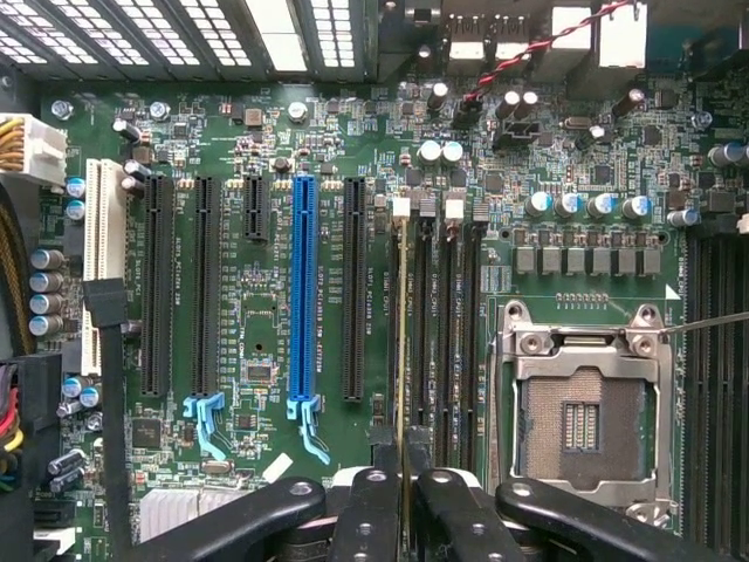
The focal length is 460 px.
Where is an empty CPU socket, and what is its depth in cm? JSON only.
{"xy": [578, 410], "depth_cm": 19.1}
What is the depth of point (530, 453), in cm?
19.0
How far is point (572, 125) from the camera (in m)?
0.193
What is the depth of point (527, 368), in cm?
18.7
